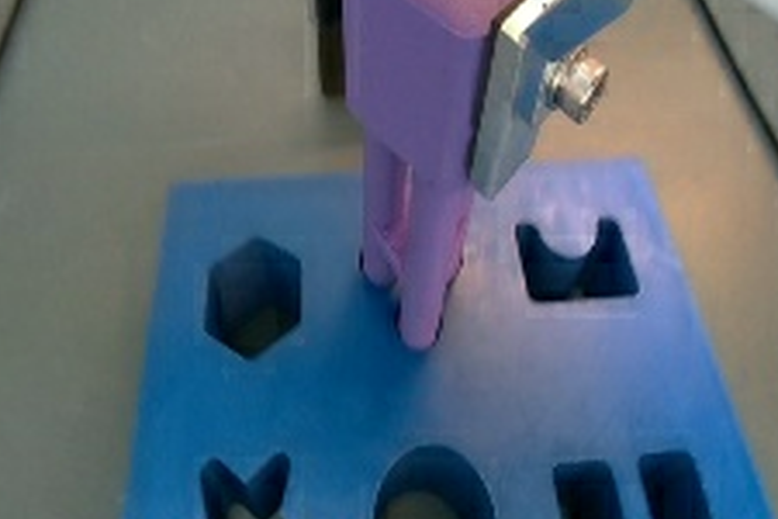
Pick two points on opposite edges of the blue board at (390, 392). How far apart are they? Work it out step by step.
True size ≈ 22.7 cm
Edge pixels: (143, 392), (724, 392)
Size in the image = 724 - 143 = 581 px
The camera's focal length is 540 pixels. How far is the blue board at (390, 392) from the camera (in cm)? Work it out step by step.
Depth = focal length · true size / size in the image = 540 · 22.7 / 581 = 21.1 cm
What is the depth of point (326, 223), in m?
0.245
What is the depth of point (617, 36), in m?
0.384
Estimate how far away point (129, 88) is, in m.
0.346
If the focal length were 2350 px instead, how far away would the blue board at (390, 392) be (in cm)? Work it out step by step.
Depth = focal length · true size / size in the image = 2350 · 22.7 / 581 = 91.8 cm
